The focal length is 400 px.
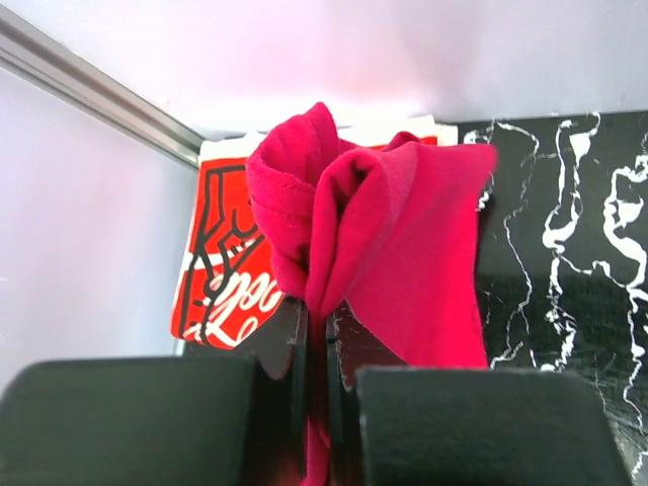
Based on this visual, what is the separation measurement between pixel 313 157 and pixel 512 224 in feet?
0.76

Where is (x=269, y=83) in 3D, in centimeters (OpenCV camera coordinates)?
(-4.7, -13.8, 33.4)

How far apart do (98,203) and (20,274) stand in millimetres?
90

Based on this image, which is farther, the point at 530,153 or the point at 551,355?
the point at 530,153

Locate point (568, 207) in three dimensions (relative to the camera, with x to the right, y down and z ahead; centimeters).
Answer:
(18.3, -3.0, 29.5)

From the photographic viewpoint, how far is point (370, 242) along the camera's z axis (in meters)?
0.12

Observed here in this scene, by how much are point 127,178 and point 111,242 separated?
6.6 cm

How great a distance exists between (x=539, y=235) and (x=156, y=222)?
0.37 m

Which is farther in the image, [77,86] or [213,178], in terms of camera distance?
[213,178]

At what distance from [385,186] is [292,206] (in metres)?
0.03

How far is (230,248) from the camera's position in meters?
0.39

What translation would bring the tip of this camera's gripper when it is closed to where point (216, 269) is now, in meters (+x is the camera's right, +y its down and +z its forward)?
(-0.107, 0.004, 0.243)

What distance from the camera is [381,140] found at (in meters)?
0.36

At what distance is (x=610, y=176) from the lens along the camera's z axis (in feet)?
0.94

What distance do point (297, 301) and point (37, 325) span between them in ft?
1.02

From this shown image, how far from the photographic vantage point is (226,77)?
33.3 centimetres

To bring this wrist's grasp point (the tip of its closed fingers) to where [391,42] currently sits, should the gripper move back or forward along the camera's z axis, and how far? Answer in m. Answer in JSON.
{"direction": "forward", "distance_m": 0.115}

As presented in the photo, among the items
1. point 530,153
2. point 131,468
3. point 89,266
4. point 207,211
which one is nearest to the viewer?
point 131,468

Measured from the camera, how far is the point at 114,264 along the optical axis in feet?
1.27

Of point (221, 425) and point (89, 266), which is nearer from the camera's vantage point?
point (221, 425)

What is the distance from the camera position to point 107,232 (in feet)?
1.24

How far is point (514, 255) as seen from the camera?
0.30 m

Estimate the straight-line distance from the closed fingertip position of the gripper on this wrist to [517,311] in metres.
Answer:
0.21

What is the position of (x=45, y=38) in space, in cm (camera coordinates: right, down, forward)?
(-21.5, -15.9, 29.9)

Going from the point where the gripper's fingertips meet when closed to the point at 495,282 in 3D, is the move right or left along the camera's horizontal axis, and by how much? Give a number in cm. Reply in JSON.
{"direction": "right", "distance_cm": 13.4}

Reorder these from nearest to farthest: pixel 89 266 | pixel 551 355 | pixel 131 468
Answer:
pixel 131 468
pixel 551 355
pixel 89 266

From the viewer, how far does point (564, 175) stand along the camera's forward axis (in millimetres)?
301
